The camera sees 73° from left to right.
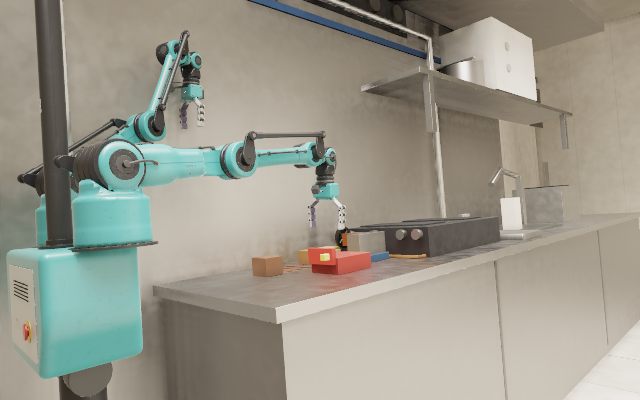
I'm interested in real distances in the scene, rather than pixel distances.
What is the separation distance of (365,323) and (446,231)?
768mm

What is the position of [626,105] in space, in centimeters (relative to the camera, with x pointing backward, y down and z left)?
(-542.3, -117.9, -382.5)

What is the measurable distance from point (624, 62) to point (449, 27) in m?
3.601

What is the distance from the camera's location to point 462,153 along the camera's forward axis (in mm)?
3279

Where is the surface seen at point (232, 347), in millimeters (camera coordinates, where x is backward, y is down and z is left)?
(-1280, 434, 258)

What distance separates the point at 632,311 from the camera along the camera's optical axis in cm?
354.4

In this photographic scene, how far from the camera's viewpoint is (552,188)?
341.5 centimetres

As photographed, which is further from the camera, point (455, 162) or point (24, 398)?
point (455, 162)

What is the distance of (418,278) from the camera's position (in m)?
1.493

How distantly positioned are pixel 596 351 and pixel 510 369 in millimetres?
1297

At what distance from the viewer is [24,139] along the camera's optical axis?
4.498 ft

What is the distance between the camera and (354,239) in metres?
1.809

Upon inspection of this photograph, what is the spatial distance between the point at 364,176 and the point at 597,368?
6.394 feet

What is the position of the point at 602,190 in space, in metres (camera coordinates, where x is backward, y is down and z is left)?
(-5.645, -0.123, -3.670)

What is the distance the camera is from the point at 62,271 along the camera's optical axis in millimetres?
824

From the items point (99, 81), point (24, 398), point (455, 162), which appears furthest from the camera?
point (455, 162)

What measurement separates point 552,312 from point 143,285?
6.821 ft

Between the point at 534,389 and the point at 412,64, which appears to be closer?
the point at 534,389

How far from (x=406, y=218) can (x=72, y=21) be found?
2.005 m

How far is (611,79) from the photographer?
18.135 feet

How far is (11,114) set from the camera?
53.24 inches

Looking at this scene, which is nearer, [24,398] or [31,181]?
[31,181]

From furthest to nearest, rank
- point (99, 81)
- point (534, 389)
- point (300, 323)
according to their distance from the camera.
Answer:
point (534, 389), point (99, 81), point (300, 323)
